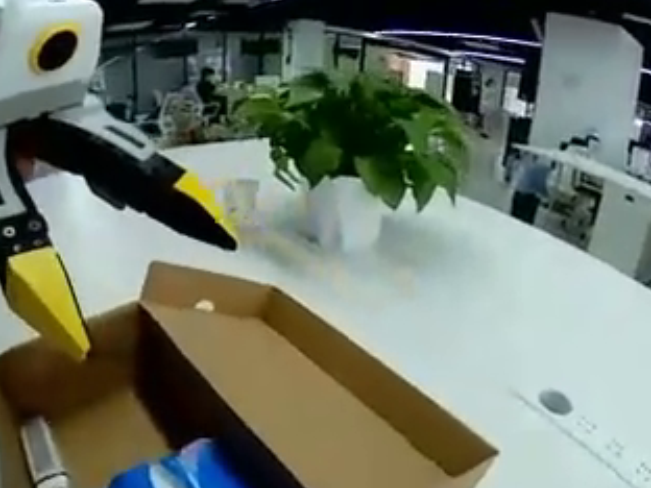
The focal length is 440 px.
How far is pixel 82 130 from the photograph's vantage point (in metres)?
0.21

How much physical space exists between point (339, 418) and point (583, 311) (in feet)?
1.71

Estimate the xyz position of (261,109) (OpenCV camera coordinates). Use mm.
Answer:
(-100, -227, 703)

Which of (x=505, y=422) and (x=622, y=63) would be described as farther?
(x=622, y=63)

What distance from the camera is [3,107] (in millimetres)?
162

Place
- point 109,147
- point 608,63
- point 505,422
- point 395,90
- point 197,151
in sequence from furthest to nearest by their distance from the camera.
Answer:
point 608,63 > point 197,151 > point 395,90 > point 505,422 > point 109,147

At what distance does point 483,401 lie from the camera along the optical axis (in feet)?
1.35

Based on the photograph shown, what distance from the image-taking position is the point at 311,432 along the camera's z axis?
0.887ft

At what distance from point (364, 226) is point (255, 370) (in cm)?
45.4

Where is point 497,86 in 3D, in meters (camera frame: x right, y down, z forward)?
(2.411, -2.380, 5.727)

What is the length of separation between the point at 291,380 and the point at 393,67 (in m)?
6.70

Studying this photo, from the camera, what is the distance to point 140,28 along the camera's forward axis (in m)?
5.66

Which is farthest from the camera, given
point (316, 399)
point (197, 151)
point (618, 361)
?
point (197, 151)

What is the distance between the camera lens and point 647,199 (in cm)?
239.1

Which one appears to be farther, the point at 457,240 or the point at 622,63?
the point at 622,63

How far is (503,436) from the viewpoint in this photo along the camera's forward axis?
0.36m

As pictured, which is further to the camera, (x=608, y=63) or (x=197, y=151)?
(x=608, y=63)

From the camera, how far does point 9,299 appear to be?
143 mm

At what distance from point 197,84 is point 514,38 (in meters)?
4.46

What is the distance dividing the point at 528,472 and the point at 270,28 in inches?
283.03

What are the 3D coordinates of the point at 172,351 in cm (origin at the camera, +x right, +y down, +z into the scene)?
(-12.1, 8.1, 32.5)

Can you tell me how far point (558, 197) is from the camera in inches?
151.98

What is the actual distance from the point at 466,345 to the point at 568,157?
354.7 centimetres
